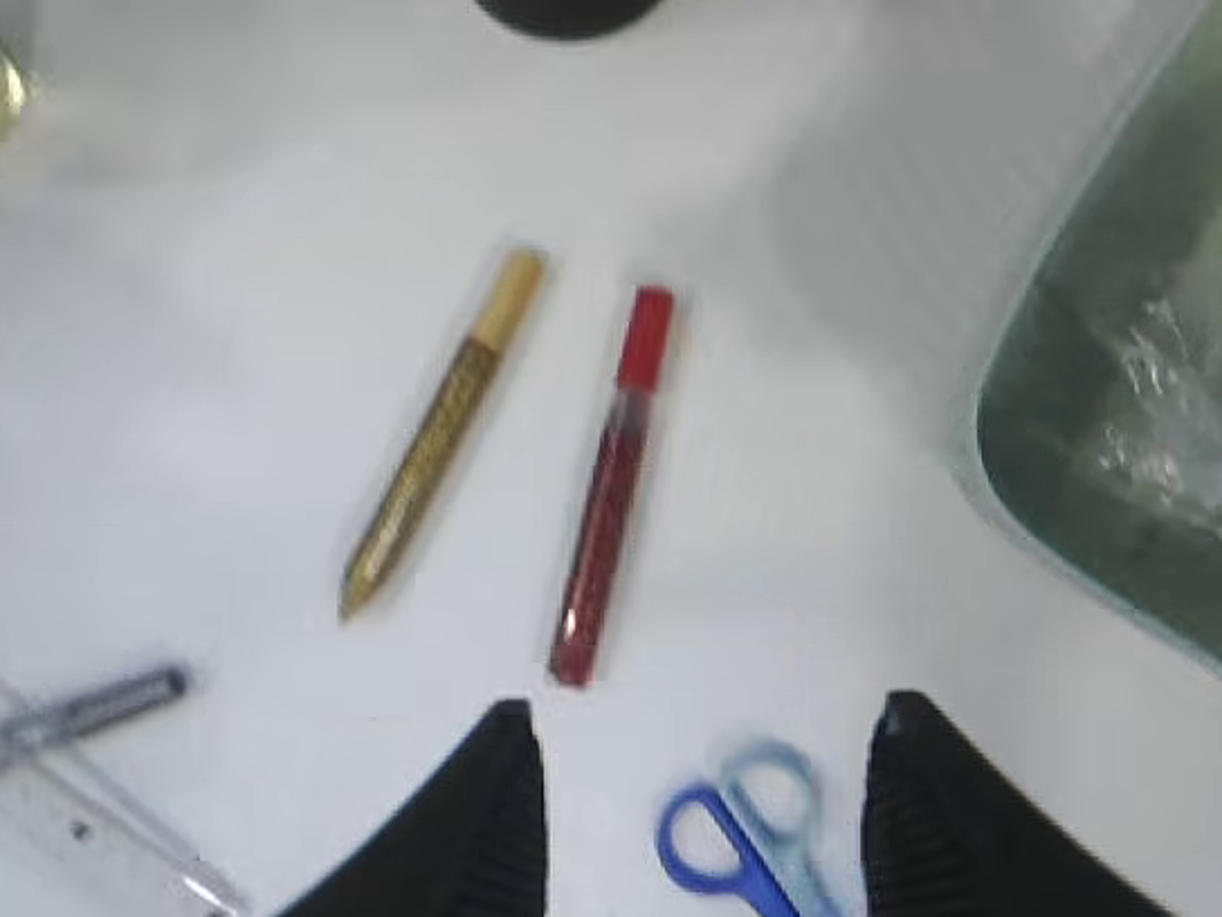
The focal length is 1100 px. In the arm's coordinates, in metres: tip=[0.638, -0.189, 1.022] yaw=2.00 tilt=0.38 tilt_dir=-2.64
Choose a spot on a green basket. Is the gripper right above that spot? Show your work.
Green basket: pixel (1023, 459)
Spot straight below the gripper: (704, 542)
Gap right in the picture: about 0.098 m
Gap up in the picture: about 0.026 m
Picture right, in the arm's axes = (cos(yaw), sin(yaw)) = (cos(2.00), sin(2.00)) = (-0.416, 0.909)
Picture up, in the arm's axes = (-sin(yaw), cos(yaw)) = (-0.909, -0.416)
Move = gap right * picture right + gap up * picture up = 0.098 * (-0.416, 0.909) + 0.026 * (-0.909, -0.416) = (-0.064, 0.078) m
New position = tip + move = (0.638, -0.189) + (-0.064, 0.078) = (0.574, -0.111) m
Distance to move = sqrt((-0.064)^2 + 0.078^2) = 0.101 m
Lined up (within 0.02 m)? 0.101 >= 0.02, so no
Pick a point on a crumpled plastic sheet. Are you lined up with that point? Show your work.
Crumpled plastic sheet: pixel (1209, 428)
Spot straight below the gripper: (704, 542)
Gap right in the picture: about 0.138 m
Gap up in the picture: about 0.035 m
Picture right, in the arm's axes = (cos(yaw), sin(yaw)) = (cos(2.00), sin(2.00)) = (-0.416, 0.909)
Picture up, in the arm's axes = (-sin(yaw), cos(yaw)) = (-0.909, -0.416)
Move = gap right * picture right + gap up * picture up = 0.138 * (-0.416, 0.909) + 0.035 * (-0.909, -0.416) = (-0.089, 0.111) m
New position = tip + move = (0.638, -0.189) + (-0.089, 0.111) = (0.549, -0.078) m
Distance to move = sqrt((-0.089)^2 + 0.111^2) = 0.142 m
Lined up (within 0.02 m)? 0.142 >= 0.02, so no
